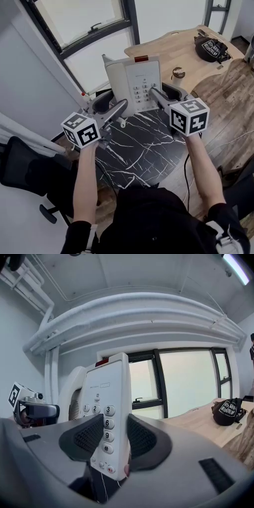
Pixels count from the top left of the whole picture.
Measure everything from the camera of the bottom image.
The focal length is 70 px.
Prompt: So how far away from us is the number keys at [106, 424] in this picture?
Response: About 3.9 inches.

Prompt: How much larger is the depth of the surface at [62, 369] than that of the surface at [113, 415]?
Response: About 34.3 inches further away.

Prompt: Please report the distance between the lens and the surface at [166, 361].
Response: 50.7 inches.

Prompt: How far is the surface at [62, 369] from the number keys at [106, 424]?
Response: Around 54.5 inches, point to point.

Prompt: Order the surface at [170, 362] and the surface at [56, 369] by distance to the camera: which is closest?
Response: The surface at [56, 369] is closer to the camera.

